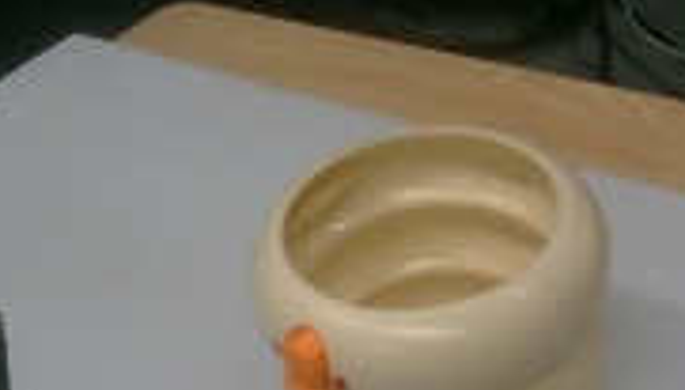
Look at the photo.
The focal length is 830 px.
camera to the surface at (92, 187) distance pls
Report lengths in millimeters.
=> 454mm
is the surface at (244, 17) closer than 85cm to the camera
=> yep
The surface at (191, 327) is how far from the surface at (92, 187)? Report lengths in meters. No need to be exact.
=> 0.14m
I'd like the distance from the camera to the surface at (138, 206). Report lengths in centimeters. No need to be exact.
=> 43cm
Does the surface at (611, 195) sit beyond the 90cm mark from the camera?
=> nope
